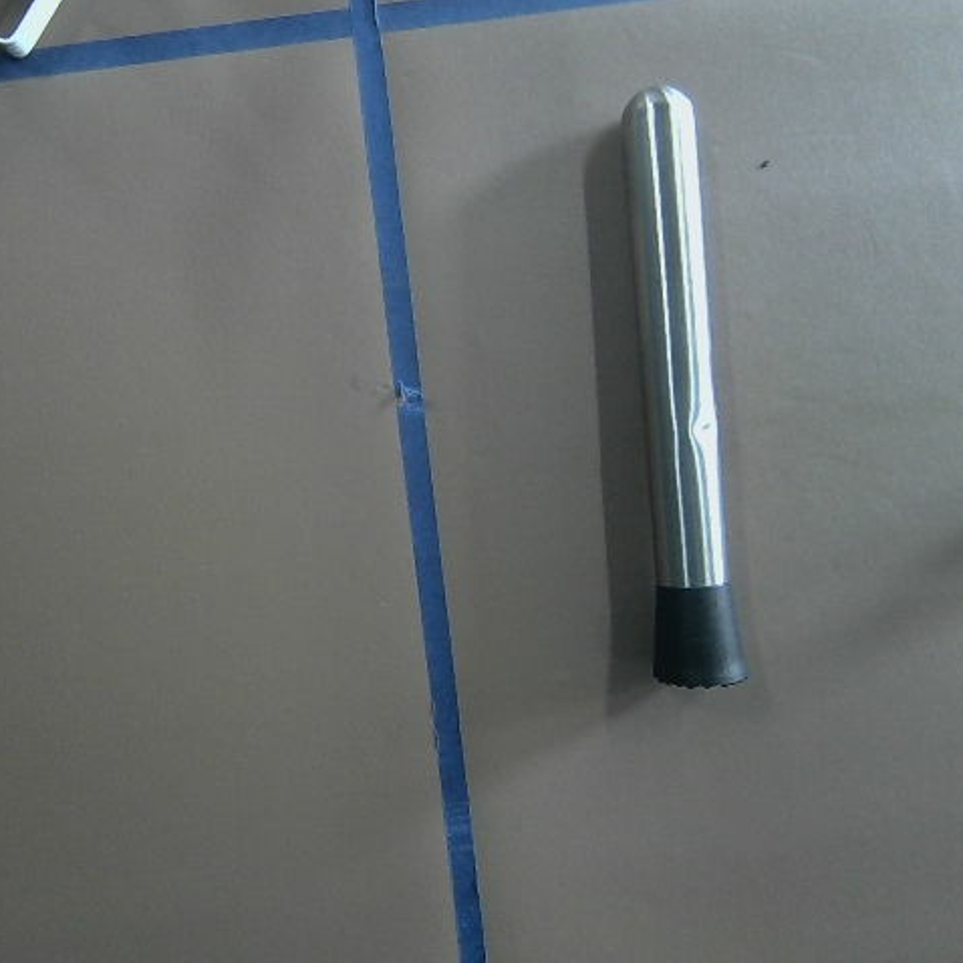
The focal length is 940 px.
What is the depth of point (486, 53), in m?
0.334
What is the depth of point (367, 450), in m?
0.346
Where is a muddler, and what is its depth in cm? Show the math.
Location: (683, 377)
Edge pixels: (647, 89), (701, 687)
Size in pixels = √((701 − 647)² + (687 − 89)²) = 600 px
Physical size ≈ 20.8 cm
Distance from the camera = focal length × physical size ÷ size in pixels = 940 × 20.8 ÷ 600 = 32.6 cm
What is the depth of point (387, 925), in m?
0.361
